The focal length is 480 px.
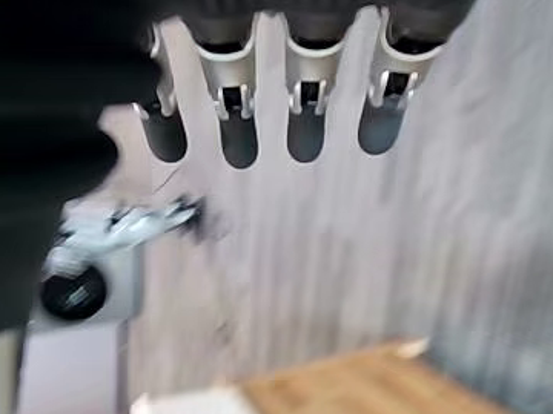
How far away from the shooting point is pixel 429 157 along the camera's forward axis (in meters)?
0.803

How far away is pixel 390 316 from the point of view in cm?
88.8

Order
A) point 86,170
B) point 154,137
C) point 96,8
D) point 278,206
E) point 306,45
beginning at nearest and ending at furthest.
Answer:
1. point 96,8
2. point 86,170
3. point 306,45
4. point 154,137
5. point 278,206

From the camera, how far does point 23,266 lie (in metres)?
0.095

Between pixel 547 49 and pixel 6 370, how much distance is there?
72.2cm

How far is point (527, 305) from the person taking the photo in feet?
2.251

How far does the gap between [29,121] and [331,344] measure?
1.017 metres

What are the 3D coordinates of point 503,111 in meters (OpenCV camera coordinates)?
(0.315, -0.133, 0.703)

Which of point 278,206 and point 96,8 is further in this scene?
point 278,206

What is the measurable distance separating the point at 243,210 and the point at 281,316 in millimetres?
296

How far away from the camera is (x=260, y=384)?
65.8 centimetres

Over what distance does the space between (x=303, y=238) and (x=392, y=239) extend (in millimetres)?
251

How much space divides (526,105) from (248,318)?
85.2 centimetres

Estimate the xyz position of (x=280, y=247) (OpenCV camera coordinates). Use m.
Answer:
(0.009, 0.098, 1.147)

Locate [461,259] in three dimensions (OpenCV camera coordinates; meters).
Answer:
(0.286, 0.083, 0.766)

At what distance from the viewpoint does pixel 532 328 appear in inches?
26.90

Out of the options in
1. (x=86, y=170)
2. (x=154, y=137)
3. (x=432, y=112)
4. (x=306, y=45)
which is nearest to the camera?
(x=86, y=170)

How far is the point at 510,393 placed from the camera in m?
0.712

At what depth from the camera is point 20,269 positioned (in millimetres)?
94

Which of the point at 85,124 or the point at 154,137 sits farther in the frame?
the point at 154,137

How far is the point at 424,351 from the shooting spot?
82.7cm

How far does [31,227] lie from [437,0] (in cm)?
8.4

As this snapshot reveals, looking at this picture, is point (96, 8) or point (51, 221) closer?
point (96, 8)
